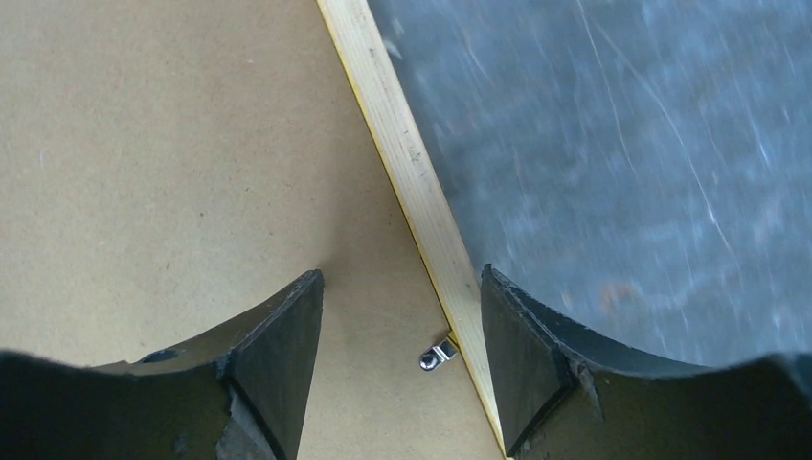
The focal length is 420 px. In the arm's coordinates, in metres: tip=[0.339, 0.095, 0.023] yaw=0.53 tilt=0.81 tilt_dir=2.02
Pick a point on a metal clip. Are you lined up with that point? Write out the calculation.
Metal clip: at (440, 352)
Going straight down, the gripper lands at: (396, 270)
Gap right in the picture: about 0.018 m
Gap up in the picture: about -0.035 m
Picture right, in the arm's axes = (cos(yaw), sin(yaw)) = (cos(0.53), sin(0.53)) = (0.863, 0.506)
Picture up, in the arm's axes = (-sin(yaw), cos(yaw)) = (-0.506, 0.863)
Move = gap right * picture right + gap up * picture up = 0.018 * (0.863, 0.506) + (-0.035) * (-0.506, 0.863) = (0.033, -0.021) m
New position = tip + move = (0.339, 0.095) + (0.033, -0.021) = (0.372, 0.074) m
Length of the move = sqrt(0.033^2 + (-0.021)^2) = 0.039 m
Lined up (within 0.02 m)? 0.039 >= 0.02, so no
